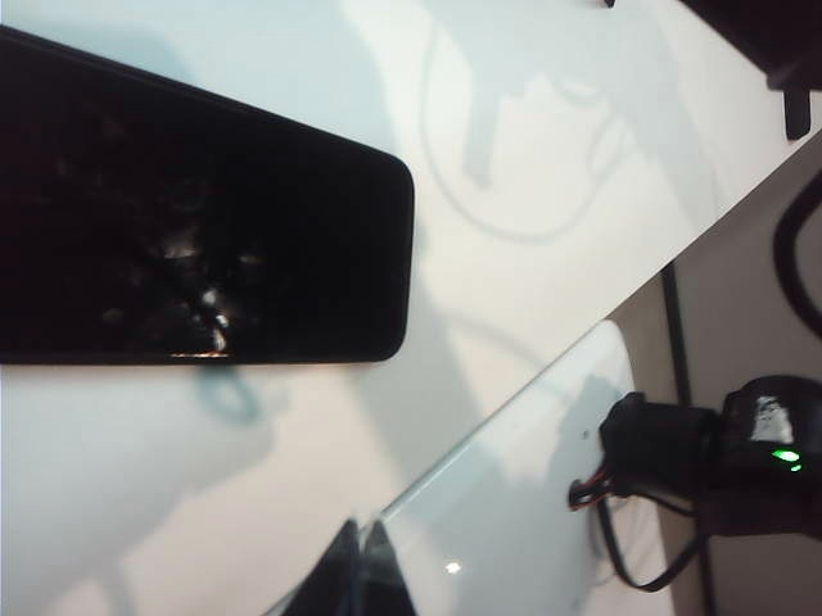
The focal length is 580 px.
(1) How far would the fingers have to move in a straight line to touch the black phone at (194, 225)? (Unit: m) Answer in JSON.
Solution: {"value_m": 0.111}
